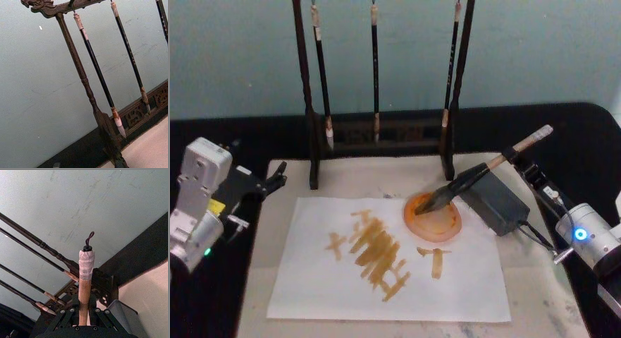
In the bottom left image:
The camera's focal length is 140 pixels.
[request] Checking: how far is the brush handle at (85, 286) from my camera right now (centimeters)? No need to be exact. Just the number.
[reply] 14
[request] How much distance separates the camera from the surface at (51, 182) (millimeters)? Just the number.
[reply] 368
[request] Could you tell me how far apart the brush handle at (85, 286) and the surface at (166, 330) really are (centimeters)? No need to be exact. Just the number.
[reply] 14
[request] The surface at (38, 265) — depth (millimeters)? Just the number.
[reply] 608
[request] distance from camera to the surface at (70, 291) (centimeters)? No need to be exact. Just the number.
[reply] 36
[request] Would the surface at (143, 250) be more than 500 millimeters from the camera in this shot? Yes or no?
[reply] No.
